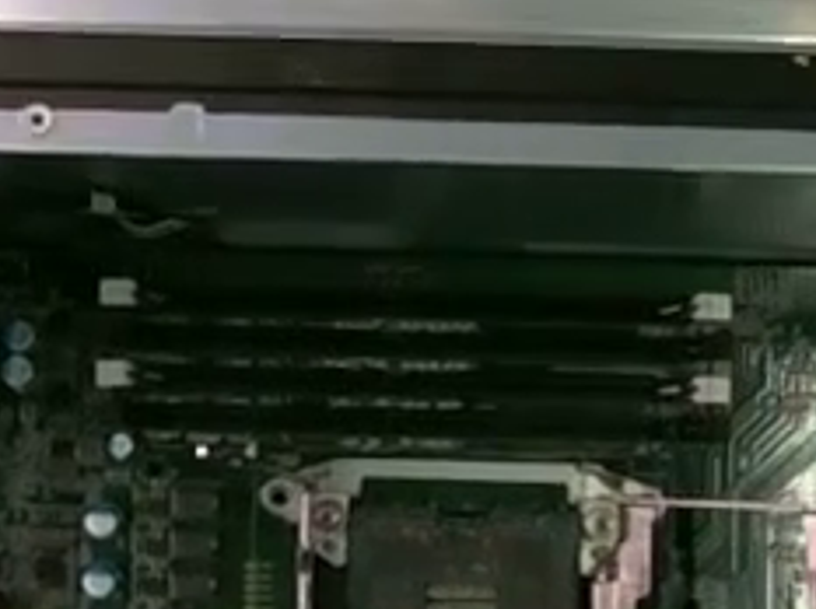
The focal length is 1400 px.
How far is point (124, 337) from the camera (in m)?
0.35
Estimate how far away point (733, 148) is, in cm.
21.1
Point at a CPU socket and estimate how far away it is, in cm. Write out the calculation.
Pixel: (471, 593)
Edge pixels: (295, 598), (642, 598)
Apparent span = 642 - 295 = 347 px
Actual span ≈ 8.7 cm
Depth = focal length × actual span / apparent span = 1400 × 8.7 / 347 = 35.1 cm
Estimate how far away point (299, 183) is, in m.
0.25
